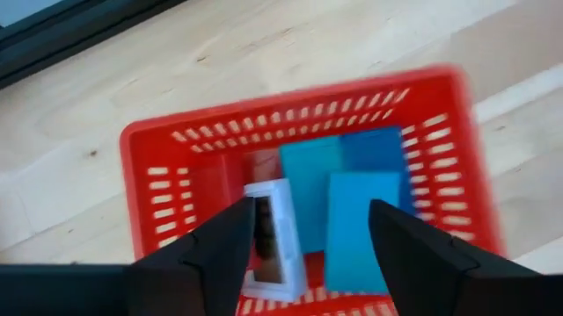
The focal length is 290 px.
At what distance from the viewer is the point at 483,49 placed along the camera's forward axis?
183 millimetres

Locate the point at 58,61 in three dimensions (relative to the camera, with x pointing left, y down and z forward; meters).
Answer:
(0.151, -0.067, 0.188)

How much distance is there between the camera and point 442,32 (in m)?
0.184

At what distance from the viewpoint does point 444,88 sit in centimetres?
12.9

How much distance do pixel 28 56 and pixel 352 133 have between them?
0.210 metres

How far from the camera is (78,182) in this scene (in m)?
0.183

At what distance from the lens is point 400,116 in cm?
15.9

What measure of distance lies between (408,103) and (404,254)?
9.2 cm

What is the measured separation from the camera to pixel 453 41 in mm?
184

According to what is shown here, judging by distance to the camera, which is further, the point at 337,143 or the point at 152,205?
the point at 337,143

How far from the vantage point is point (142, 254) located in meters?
0.122

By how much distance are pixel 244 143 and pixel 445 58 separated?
0.140 meters

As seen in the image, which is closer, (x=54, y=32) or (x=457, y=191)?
(x=457, y=191)

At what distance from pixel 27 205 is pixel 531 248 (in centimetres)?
31.9

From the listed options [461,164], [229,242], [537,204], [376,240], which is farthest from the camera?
[537,204]

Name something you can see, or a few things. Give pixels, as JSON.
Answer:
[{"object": "red mesh basket", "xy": [299, 96]}]

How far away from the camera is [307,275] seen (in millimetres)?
166

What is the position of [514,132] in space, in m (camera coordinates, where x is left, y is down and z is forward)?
(-0.145, -0.018, 0.178)
